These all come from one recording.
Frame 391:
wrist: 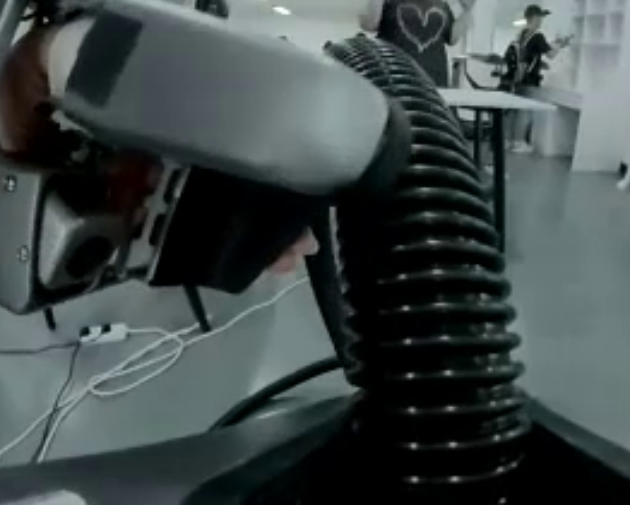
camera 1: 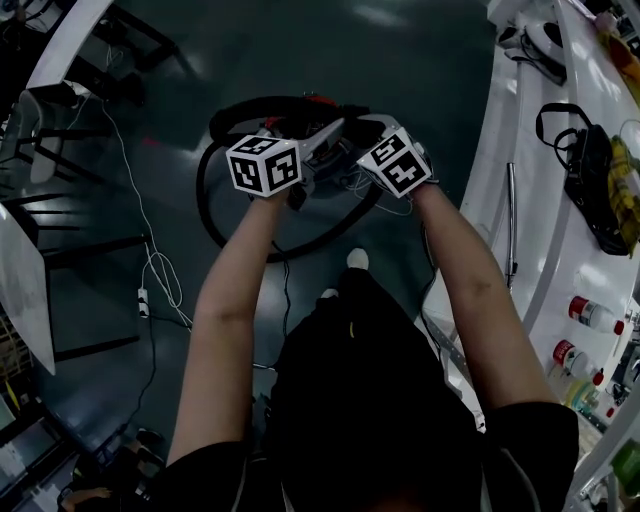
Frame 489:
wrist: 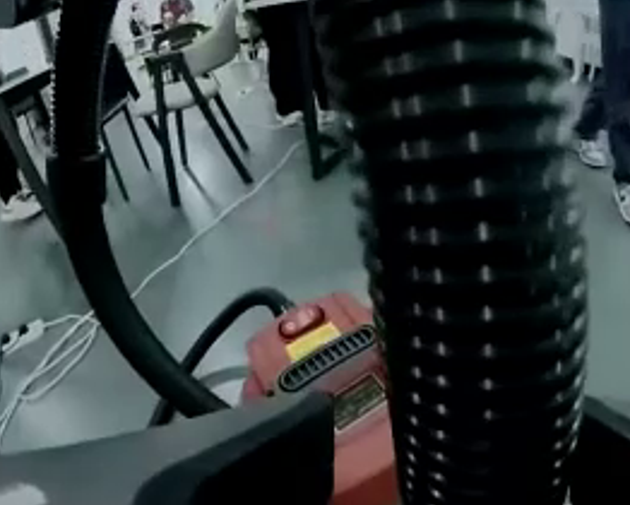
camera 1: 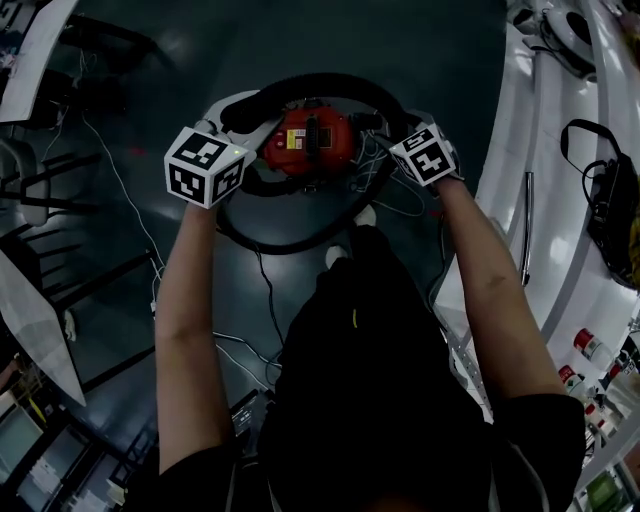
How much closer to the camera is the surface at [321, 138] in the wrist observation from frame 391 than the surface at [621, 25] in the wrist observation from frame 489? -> 607 mm
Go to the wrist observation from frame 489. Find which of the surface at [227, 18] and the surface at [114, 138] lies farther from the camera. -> the surface at [114, 138]
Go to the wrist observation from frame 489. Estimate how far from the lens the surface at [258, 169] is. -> approximately 1817 mm
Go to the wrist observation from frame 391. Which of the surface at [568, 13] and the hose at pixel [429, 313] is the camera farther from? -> the surface at [568, 13]
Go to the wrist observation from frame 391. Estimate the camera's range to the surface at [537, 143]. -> approximately 3311 mm
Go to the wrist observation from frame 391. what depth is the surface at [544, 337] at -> approximately 1084 mm
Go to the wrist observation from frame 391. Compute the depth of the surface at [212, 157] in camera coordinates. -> approximately 75 mm
